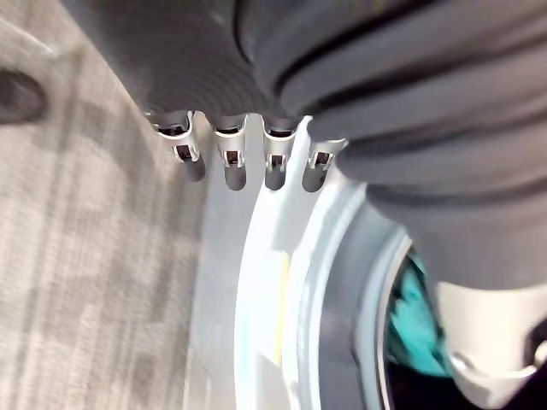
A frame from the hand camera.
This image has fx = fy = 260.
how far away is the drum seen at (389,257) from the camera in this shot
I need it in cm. 15.5 cm.
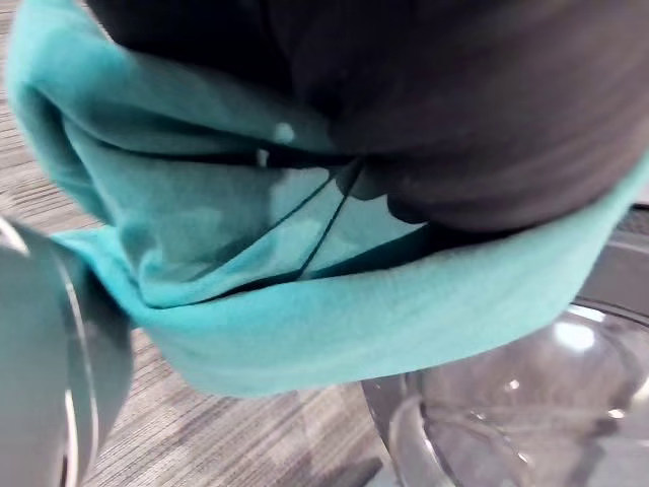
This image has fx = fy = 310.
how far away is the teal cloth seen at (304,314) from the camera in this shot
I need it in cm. 7.8 cm.
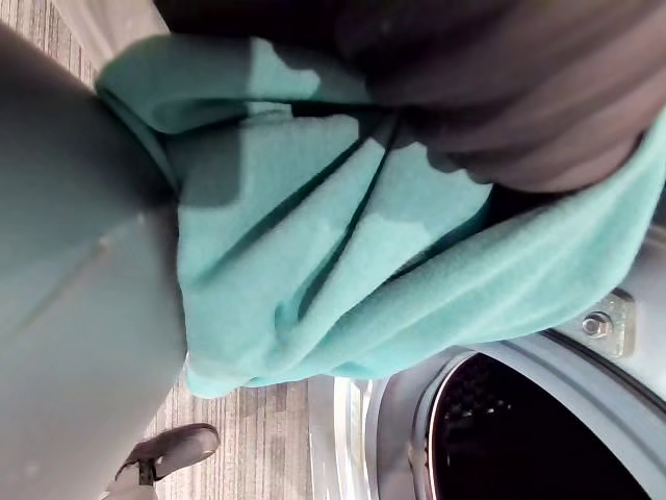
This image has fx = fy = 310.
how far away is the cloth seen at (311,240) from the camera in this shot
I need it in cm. 7.4 cm.
